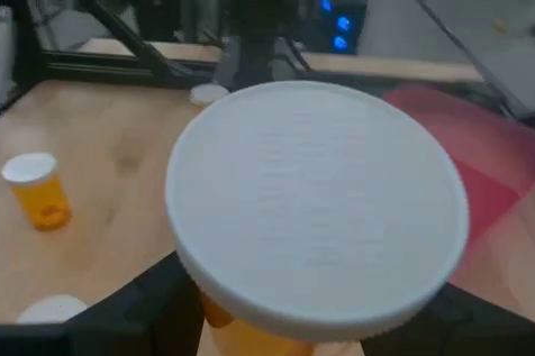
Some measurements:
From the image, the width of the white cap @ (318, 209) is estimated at 4.5cm.
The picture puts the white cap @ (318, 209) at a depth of 5.3cm.
